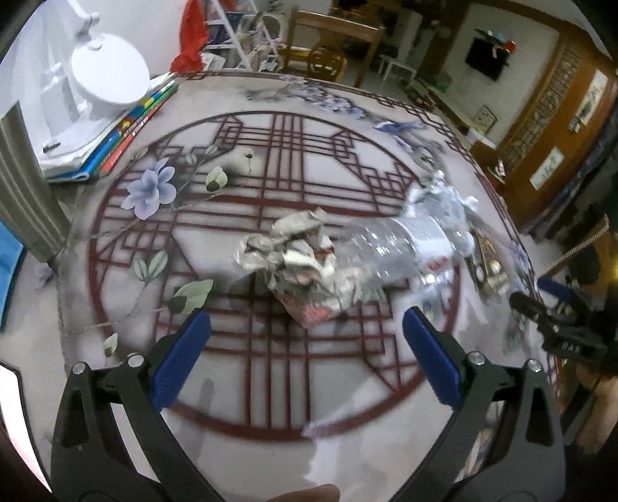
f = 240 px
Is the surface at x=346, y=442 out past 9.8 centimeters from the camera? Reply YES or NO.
YES
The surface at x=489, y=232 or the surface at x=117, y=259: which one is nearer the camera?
the surface at x=117, y=259
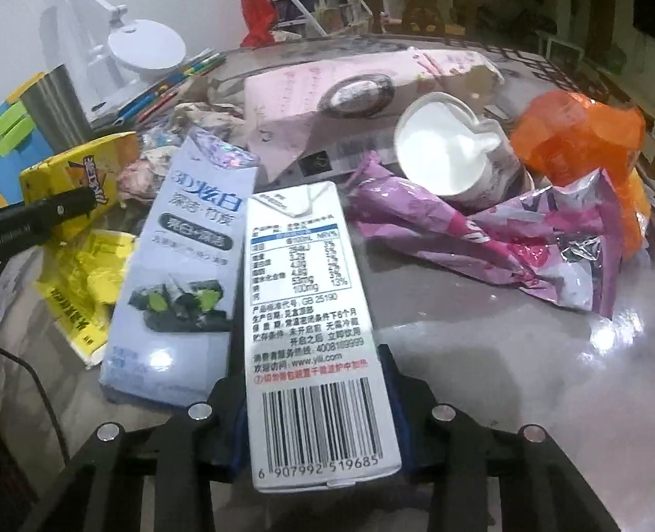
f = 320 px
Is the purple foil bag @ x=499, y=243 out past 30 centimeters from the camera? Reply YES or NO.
NO
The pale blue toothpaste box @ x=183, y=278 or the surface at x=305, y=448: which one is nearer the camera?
the surface at x=305, y=448
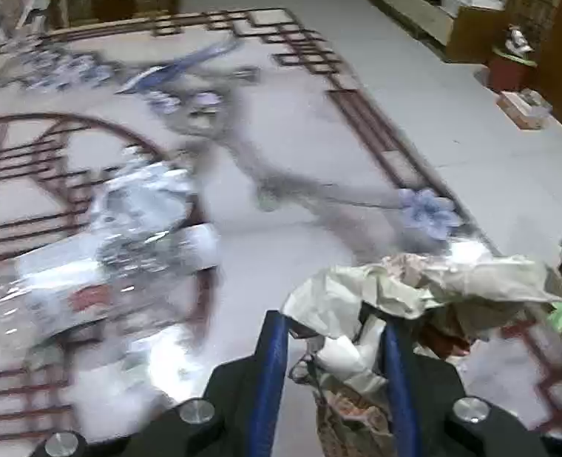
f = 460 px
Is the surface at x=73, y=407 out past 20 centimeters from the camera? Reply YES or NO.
YES
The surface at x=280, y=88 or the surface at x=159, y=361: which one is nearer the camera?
the surface at x=159, y=361
